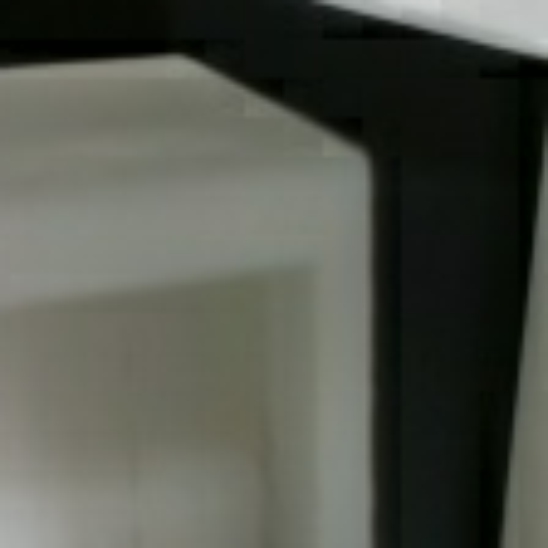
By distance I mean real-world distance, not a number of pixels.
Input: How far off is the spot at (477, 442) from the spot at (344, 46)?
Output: approx 69 mm
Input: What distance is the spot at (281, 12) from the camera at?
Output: Somewhere near 179 mm.
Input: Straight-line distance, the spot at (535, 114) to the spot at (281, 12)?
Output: My estimate is 68 mm.
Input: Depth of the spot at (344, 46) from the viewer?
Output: I'd estimate 184 mm.
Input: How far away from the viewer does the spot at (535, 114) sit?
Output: Looks like 198 mm.
